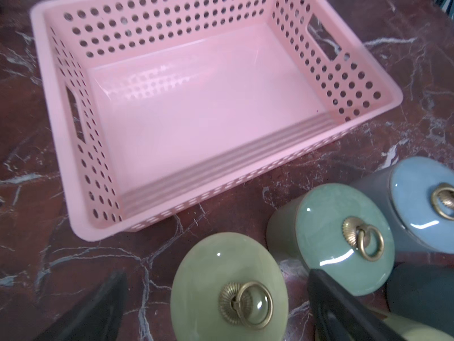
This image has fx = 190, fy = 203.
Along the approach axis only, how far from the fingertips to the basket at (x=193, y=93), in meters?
Approximately 0.239 m

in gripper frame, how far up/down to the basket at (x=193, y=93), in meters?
0.055 m up

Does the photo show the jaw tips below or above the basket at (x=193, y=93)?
Below

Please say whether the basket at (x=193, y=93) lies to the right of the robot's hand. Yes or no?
No

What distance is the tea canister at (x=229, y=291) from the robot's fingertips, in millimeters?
Approximately 20 mm

